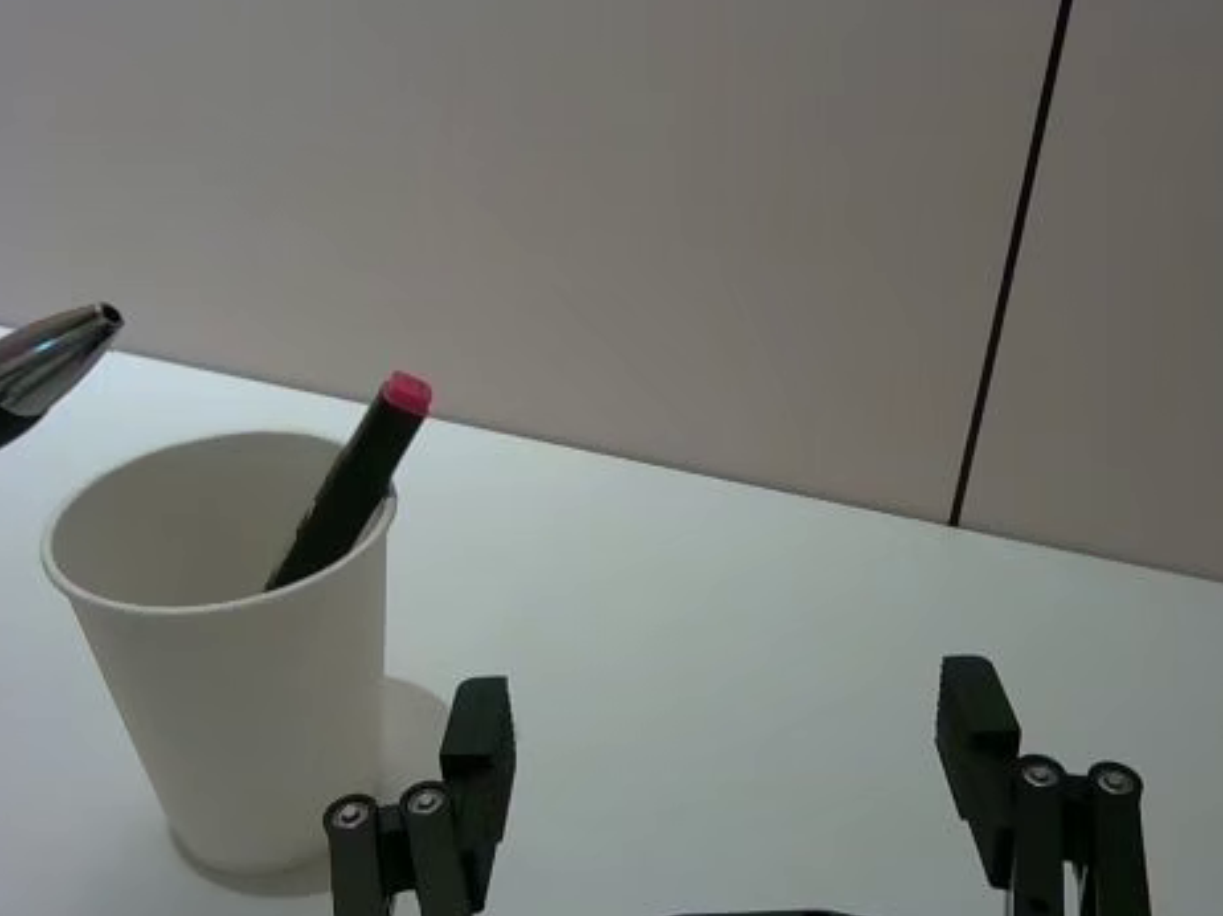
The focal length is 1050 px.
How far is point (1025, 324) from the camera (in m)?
0.45
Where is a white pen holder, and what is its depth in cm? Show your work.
Position in the image: (218, 644)
Endpoints: (119, 709), (386, 579)
Apparent span = sqrt((386 - 119)**2 + (709 - 579)**2) = 297 px
Real span ~ 7.7 cm
Distance from the camera = focal length * real span / apparent span = 1050 * 7.7 / 297 = 27.2 cm
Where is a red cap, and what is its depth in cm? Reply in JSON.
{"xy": [406, 395], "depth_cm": 28.2}
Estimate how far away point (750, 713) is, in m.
0.39
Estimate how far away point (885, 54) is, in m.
0.41
